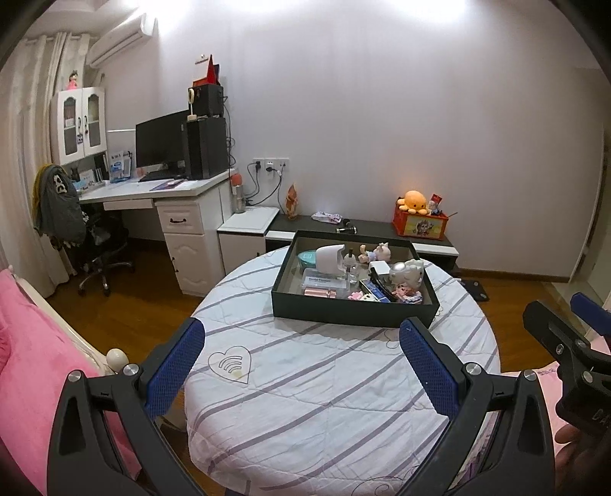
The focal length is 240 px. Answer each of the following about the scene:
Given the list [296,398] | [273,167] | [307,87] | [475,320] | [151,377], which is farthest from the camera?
[273,167]

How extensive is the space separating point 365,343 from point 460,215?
1.605 metres

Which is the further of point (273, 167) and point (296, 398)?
point (273, 167)

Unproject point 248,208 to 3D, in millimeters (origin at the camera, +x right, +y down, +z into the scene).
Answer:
(-368, -306, 1625)

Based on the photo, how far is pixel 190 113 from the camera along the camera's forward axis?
111.3 centimetres

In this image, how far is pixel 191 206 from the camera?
112.4 centimetres

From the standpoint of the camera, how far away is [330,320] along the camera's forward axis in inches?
14.74

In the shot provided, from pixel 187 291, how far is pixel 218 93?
130.4 centimetres

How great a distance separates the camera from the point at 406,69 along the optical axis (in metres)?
1.041

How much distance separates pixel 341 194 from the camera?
152.7cm

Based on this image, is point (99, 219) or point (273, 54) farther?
point (99, 219)

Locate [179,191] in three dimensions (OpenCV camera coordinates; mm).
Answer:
(-626, -311, 1086)

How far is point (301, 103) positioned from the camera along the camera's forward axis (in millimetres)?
1270

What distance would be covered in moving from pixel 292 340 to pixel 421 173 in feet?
4.824

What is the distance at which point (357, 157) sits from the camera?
4.566 ft

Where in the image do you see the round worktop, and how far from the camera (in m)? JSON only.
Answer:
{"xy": [336, 385], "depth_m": 0.273}

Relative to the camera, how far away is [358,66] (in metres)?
1.095

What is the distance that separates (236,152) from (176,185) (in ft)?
1.681
